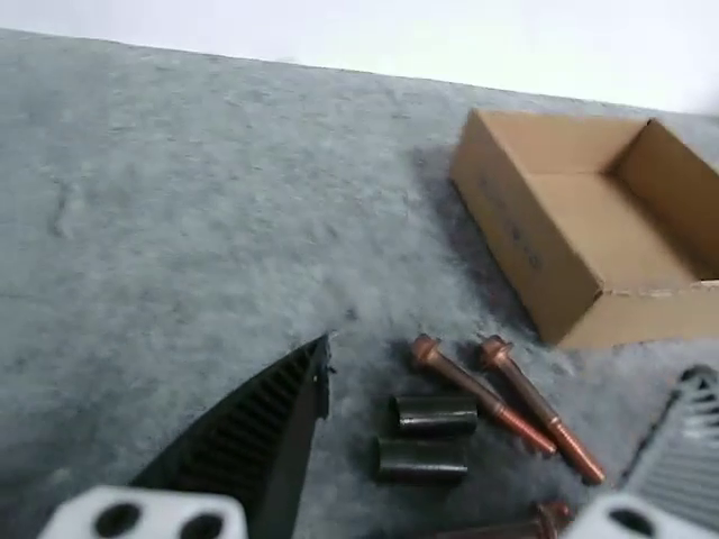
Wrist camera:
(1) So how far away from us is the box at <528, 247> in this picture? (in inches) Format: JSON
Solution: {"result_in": 10.3}
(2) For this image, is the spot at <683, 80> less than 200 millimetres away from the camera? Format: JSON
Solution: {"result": false}
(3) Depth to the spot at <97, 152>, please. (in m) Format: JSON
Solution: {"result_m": 0.301}
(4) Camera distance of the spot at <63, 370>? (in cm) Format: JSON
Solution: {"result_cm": 20.1}
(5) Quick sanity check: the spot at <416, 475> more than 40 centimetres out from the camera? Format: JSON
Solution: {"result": false}
